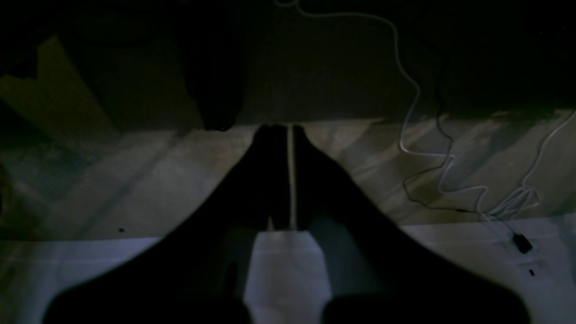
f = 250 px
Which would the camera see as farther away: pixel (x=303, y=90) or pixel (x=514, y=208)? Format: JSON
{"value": "pixel (x=514, y=208)"}
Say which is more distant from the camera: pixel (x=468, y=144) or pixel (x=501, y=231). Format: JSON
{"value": "pixel (x=501, y=231)"}
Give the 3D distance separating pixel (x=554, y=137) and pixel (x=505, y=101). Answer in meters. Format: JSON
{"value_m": 0.328}
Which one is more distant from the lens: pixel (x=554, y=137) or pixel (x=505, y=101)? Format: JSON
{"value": "pixel (x=554, y=137)"}
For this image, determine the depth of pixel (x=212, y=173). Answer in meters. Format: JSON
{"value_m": 0.786}
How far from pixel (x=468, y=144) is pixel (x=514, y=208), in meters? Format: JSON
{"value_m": 0.573}
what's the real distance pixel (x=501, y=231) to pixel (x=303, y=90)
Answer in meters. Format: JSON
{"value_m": 1.122}
